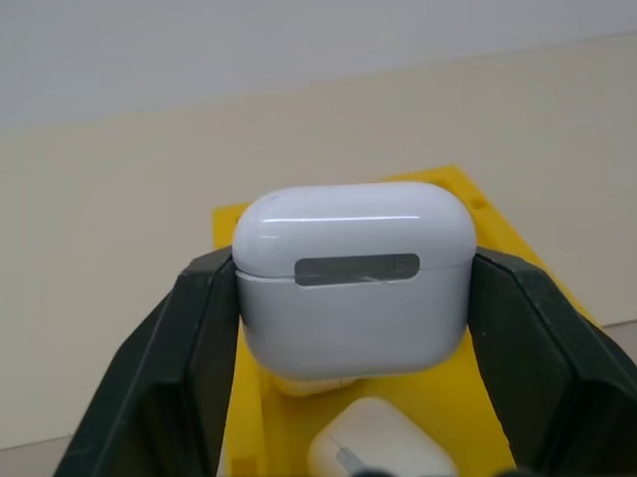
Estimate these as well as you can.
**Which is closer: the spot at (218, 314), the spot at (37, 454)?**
the spot at (218, 314)

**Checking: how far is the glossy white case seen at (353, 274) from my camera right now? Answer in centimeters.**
8.5 centimetres

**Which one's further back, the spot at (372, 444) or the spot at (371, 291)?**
the spot at (372, 444)

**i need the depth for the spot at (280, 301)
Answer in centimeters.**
8.6 centimetres

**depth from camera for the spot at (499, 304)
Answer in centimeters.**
8.1 centimetres

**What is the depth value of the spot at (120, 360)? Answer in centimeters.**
6.4 centimetres

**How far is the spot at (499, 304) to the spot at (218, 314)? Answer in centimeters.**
5.1 centimetres

